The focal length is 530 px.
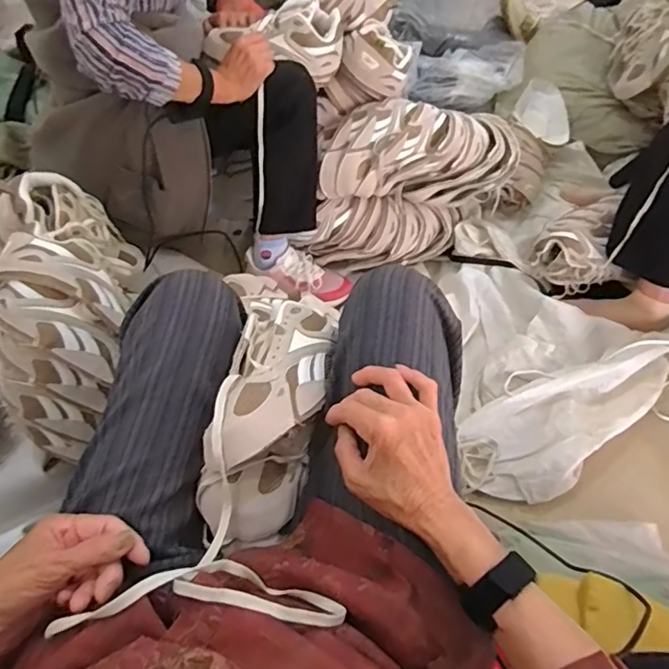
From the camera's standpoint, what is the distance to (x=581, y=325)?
3.328 ft

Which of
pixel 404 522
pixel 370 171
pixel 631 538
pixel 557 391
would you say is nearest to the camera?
pixel 404 522

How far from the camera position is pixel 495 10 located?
1.591 m

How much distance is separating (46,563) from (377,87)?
0.927 meters

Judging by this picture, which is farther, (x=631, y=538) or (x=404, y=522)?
(x=631, y=538)

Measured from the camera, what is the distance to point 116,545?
415 millimetres

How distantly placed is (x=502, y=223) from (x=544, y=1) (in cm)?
96.8

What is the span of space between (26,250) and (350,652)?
57.6 centimetres

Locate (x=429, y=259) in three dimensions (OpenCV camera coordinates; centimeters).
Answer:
(20.0, -15.7, 112.0)

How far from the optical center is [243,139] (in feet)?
3.267

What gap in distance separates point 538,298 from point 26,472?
0.924 meters

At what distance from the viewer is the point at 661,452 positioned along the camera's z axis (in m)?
0.948

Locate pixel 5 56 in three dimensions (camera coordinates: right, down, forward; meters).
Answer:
(-0.715, -0.605, 1.157)

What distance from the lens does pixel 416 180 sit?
1.034 m

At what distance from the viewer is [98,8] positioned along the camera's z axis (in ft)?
2.150

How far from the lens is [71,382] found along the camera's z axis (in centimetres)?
65.2

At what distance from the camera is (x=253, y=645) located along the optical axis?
0.335m

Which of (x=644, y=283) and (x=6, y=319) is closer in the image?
(x=6, y=319)

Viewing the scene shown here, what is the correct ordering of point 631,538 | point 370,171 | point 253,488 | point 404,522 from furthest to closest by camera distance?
point 370,171 > point 631,538 > point 253,488 > point 404,522

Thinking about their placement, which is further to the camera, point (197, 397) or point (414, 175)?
point (414, 175)

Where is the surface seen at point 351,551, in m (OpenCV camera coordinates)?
(0.014, 0.178, 0.437)

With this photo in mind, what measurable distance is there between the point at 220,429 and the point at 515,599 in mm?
259

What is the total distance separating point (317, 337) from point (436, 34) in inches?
52.31
